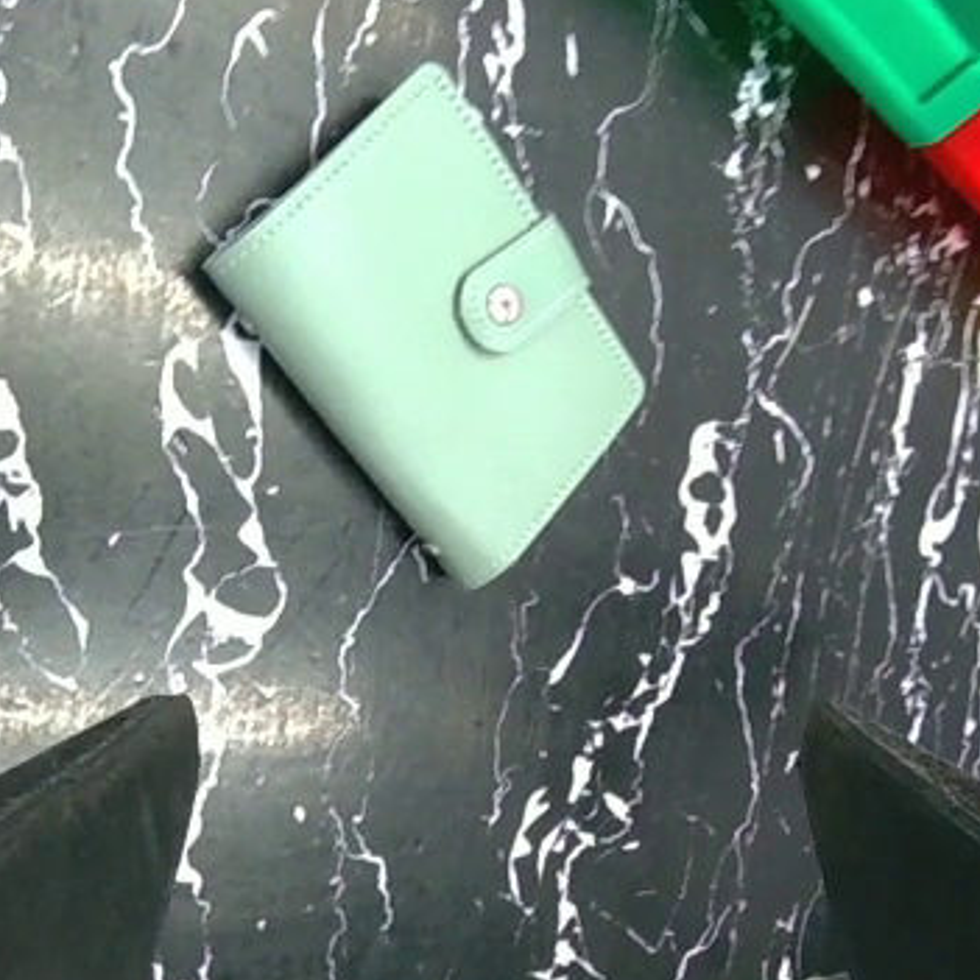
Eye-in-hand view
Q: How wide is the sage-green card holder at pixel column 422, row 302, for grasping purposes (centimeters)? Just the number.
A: 10.3
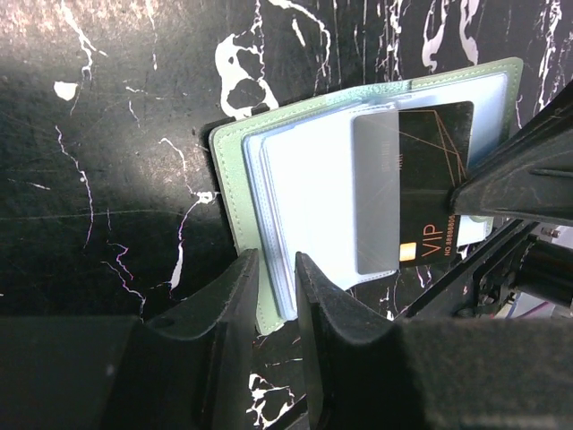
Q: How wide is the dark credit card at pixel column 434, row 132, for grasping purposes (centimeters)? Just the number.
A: 3.0
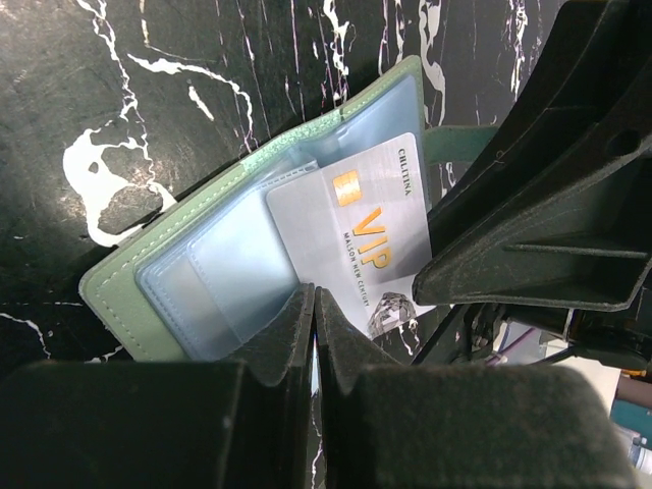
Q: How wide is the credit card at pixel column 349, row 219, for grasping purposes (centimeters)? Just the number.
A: 5.3
